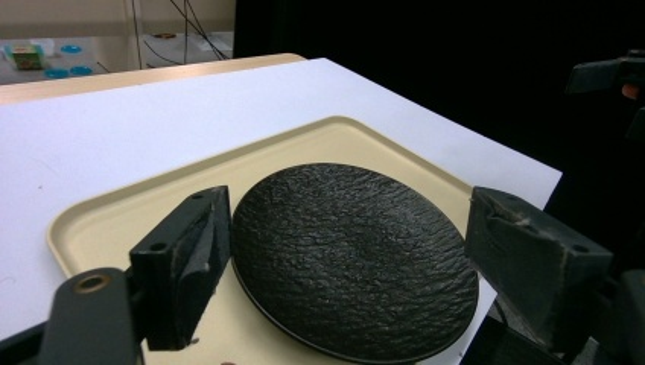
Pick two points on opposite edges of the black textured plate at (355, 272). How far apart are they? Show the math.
Actual size ≈ 20.3 cm
Edges: (238, 205), (469, 321)
Size in the image = √((469 - 238)² + (321 - 205)²) = 258 px
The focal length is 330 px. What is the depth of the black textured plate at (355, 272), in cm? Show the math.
Depth = focal length × actual size / size in the image = 330 × 20.3 / 258 = 26.0 cm
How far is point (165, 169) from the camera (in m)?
0.339
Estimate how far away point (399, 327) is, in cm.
23.2
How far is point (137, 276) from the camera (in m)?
0.063
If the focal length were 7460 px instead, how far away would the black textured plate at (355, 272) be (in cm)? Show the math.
Depth = focal length × actual size / size in the image = 7460 × 20.3 / 258 = 587.0 cm
